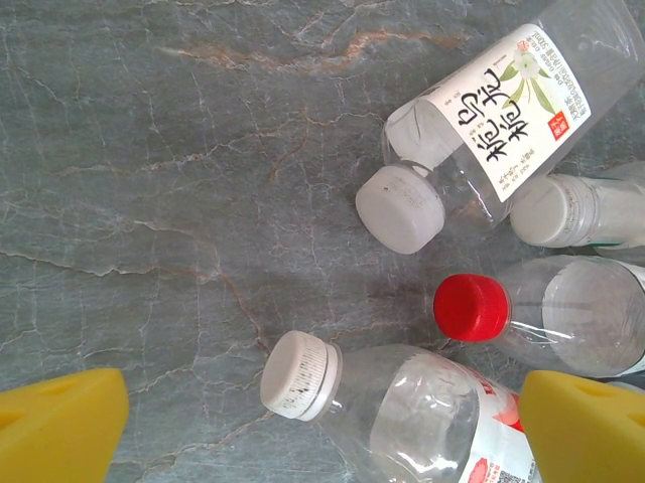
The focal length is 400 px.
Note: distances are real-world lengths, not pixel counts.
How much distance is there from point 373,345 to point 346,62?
150mm

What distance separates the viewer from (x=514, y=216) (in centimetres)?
23.1

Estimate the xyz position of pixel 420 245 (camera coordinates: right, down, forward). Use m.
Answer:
(0.047, 0.001, 0.179)

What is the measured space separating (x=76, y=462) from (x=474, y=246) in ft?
0.706

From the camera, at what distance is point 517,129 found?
0.603ft

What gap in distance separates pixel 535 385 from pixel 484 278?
0.332ft

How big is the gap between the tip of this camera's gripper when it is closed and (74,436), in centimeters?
5.1

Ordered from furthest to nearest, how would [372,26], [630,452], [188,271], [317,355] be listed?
1. [372,26]
2. [188,271]
3. [317,355]
4. [630,452]

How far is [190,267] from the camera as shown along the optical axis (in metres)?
0.174

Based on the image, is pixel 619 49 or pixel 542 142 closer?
pixel 542 142

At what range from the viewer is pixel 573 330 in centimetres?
19.5

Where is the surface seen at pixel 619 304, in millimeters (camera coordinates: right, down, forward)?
(153, 31, 198)

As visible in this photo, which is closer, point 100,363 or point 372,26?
point 100,363

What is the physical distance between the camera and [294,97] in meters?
0.197

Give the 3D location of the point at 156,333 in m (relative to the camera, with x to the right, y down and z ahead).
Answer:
(-0.068, 0.039, 0.168)

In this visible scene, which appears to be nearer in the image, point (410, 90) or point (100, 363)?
point (100, 363)

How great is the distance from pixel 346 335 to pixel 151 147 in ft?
0.416

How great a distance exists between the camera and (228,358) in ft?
0.584

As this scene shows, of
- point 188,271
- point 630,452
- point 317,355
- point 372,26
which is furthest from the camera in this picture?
point 372,26

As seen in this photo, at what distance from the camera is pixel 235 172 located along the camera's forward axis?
18.4 cm

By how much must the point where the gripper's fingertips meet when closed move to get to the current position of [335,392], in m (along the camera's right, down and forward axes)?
(0.005, 0.021, 0.053)

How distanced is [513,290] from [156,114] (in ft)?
0.605

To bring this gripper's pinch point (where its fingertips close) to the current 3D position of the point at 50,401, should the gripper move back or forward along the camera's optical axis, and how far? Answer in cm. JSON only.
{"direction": "back", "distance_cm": 2.0}

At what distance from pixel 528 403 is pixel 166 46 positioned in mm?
191

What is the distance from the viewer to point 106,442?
86 millimetres

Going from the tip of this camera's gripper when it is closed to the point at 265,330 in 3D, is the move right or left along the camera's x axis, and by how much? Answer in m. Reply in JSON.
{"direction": "left", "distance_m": 0.025}

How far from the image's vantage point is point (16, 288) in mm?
150
